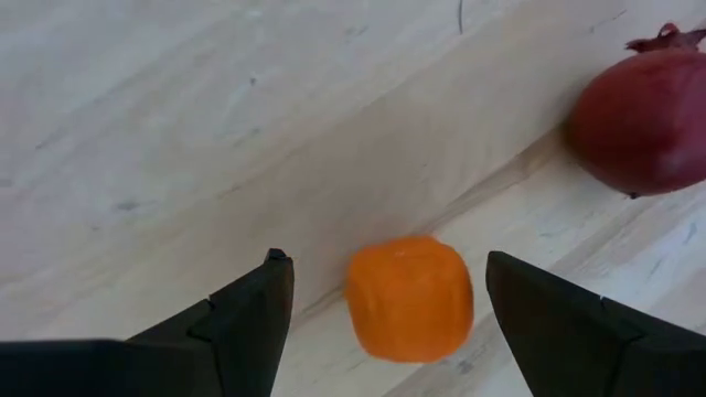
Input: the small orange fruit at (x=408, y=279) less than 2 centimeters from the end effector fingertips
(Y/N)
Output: Y
